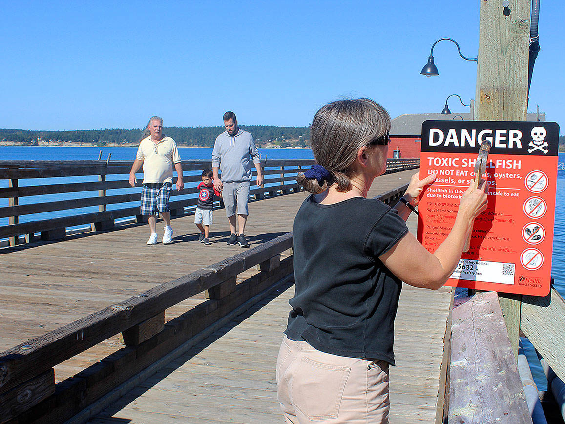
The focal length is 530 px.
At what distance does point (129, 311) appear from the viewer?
3.48 m

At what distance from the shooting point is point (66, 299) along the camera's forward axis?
17.3 feet

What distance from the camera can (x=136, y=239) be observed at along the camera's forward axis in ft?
30.2

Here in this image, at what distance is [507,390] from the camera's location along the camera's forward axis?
5.86 feet

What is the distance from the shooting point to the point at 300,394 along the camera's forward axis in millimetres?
1740

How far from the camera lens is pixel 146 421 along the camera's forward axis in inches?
127

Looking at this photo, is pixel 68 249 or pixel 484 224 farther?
pixel 68 249

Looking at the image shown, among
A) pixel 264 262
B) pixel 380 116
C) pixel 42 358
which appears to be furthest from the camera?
pixel 264 262

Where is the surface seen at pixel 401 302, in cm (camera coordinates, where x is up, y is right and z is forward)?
(-102, 134, 603)

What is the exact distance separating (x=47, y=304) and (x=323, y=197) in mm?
4143

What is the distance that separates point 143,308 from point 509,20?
2779 mm

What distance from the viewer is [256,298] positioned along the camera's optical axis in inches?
232

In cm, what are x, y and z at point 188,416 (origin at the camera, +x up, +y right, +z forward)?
(-126, -58, 329)

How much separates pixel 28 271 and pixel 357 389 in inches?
229

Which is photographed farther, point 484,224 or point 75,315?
point 75,315

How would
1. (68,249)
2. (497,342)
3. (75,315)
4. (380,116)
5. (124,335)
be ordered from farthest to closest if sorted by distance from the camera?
(68,249), (75,315), (124,335), (497,342), (380,116)

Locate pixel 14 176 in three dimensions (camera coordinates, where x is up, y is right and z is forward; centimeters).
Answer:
(54, -405, 807)

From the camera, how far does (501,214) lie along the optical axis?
2.34 m

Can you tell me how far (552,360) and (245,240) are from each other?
266 inches

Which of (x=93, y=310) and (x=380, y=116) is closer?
(x=380, y=116)

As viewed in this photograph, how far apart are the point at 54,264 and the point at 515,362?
6.29 metres

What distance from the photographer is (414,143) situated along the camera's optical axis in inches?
3117

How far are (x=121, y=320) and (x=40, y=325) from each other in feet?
4.72
